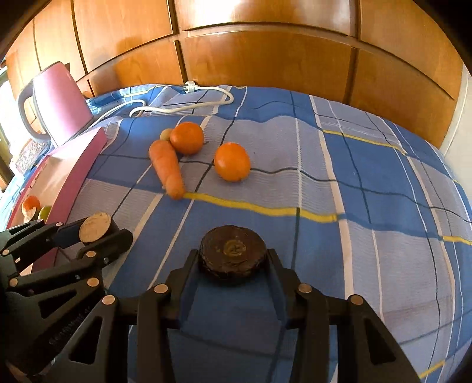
How many inches is the carrot from the camera along each axis? The axes are x right, y down, z forward; give signed x, y, z. -> (-2.8, -2.0, 6.9)
how far is the dark round slice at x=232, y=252 from the camera along each axis (x right, y down, z forward)? give three numbers in inches. -> (0.0, 1.1, 4.2)
What are the coordinates, in inches, of the tangerine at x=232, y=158 in a camera-centered frame with axes x right, y down, z forward? -> (0.0, -1.6, 6.2)
